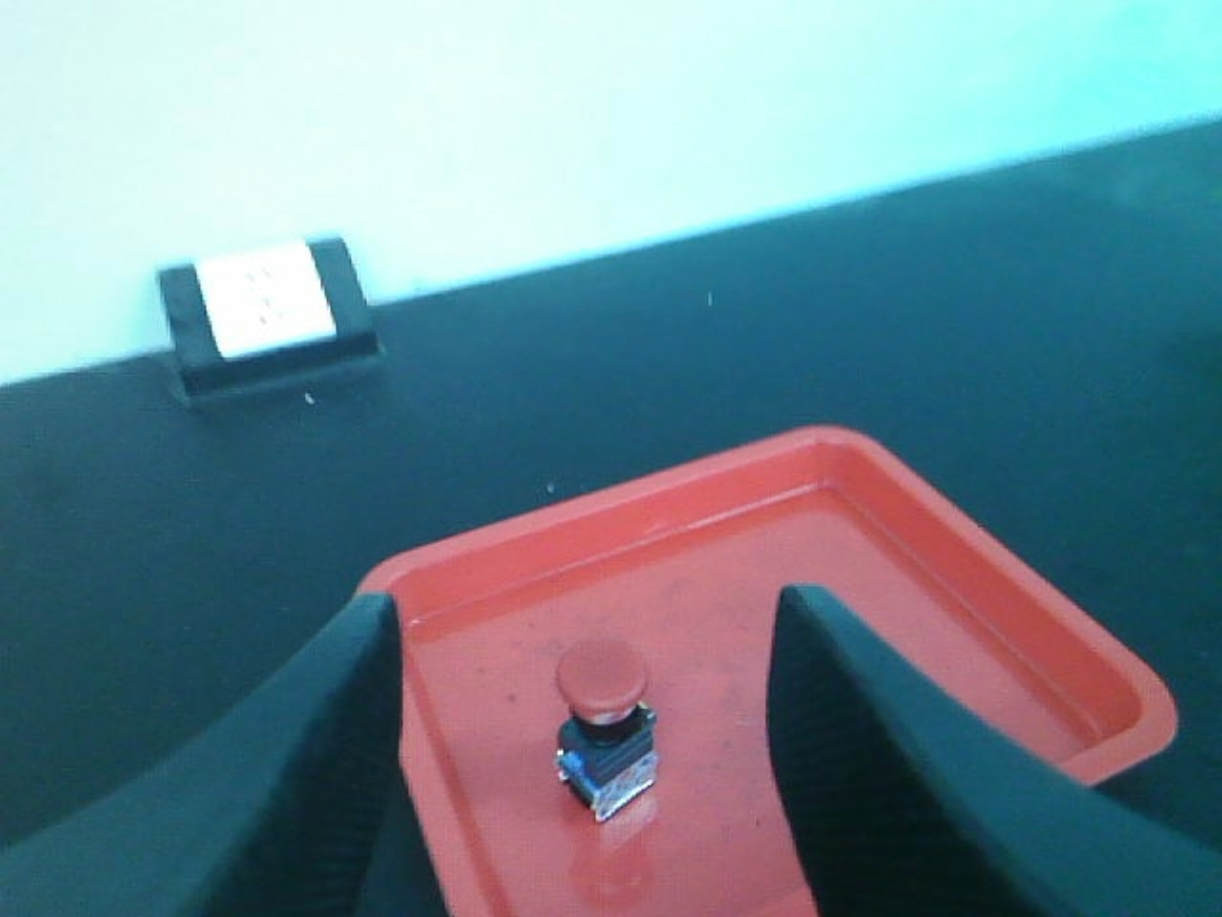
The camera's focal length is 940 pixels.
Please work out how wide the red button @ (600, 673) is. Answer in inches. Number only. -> 1.4
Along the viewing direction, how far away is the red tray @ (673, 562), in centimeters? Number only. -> 55.0
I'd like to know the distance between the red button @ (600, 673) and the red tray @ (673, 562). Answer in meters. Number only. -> 0.168
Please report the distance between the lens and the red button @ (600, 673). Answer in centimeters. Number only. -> 38.9
